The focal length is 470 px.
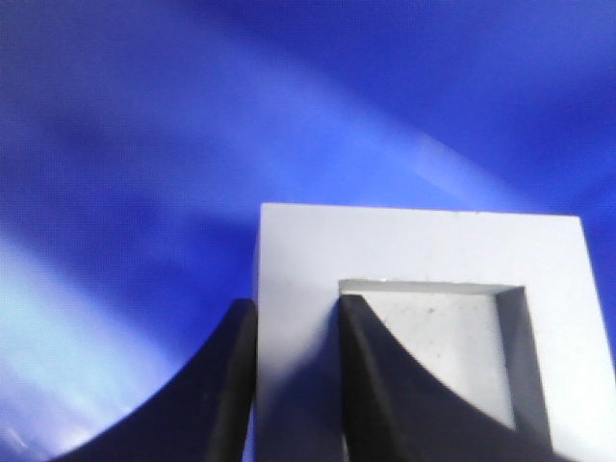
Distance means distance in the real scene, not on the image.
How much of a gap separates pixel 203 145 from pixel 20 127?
0.095 meters

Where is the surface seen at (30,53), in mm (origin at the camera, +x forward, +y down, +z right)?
(273, -89, -152)

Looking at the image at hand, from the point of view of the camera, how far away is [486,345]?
0.132m

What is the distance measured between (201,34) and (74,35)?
74mm

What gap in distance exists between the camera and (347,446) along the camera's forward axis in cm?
10.6

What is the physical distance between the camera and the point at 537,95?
0.243m

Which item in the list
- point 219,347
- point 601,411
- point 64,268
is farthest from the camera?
point 64,268

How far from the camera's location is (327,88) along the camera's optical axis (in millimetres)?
295

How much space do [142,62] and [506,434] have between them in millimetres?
276

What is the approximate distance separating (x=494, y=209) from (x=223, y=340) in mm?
237

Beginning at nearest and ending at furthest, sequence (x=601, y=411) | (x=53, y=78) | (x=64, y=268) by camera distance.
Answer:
(x=601, y=411)
(x=64, y=268)
(x=53, y=78)

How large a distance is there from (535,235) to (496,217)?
1.2cm

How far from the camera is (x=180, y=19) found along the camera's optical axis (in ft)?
0.983

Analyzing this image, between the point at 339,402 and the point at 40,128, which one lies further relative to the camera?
the point at 40,128

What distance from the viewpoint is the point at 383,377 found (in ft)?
0.265

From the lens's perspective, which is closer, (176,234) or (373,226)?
(373,226)

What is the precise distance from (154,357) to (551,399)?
0.166 m

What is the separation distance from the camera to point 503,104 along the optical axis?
25.4 cm

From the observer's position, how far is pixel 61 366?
0.213 m

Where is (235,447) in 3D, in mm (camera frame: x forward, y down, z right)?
(83, 41, -11)

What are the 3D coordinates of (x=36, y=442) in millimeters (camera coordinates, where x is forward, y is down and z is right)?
(201, 98, -110)

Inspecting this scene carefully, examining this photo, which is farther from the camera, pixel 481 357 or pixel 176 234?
pixel 176 234

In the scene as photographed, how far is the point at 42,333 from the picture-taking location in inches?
8.55
